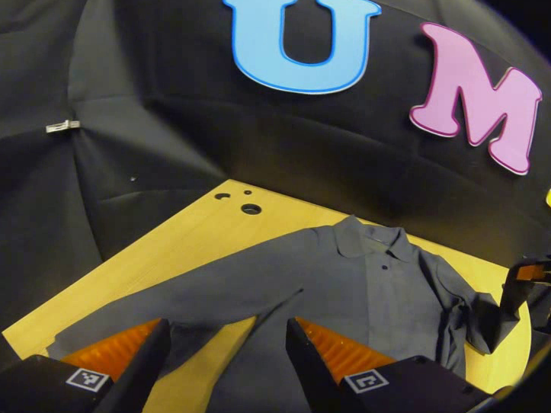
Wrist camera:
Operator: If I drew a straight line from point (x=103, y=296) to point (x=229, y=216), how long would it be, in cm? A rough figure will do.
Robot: 36 centimeters
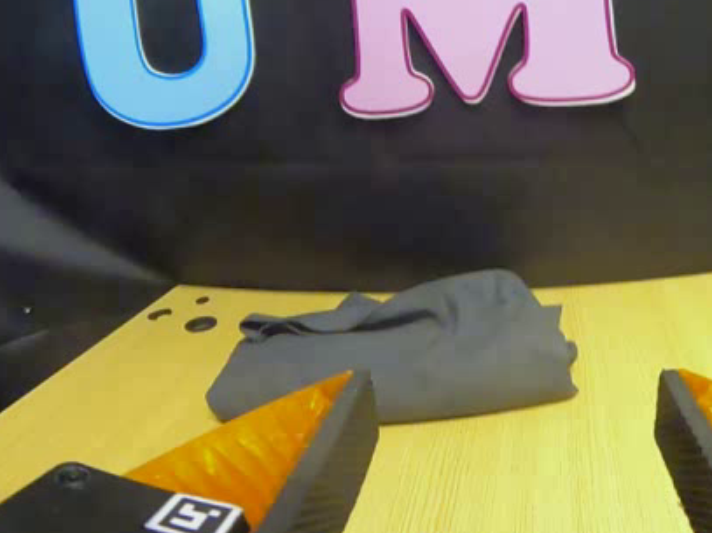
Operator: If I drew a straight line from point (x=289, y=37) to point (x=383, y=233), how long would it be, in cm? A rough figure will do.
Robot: 33 centimeters
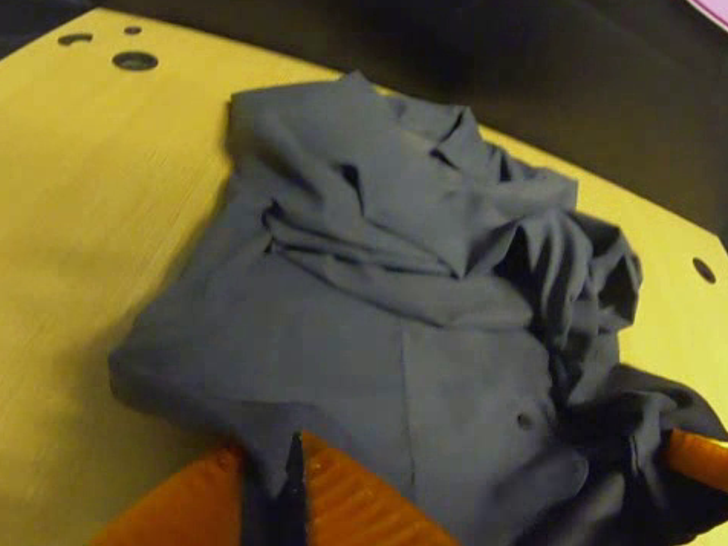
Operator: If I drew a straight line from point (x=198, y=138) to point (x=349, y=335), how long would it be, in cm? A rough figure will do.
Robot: 24 centimeters
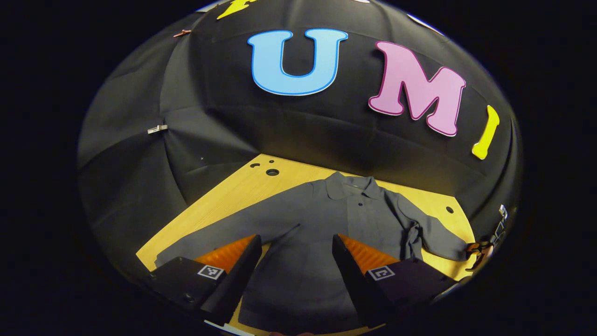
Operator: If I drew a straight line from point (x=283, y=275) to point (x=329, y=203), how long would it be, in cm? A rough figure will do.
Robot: 28 centimeters
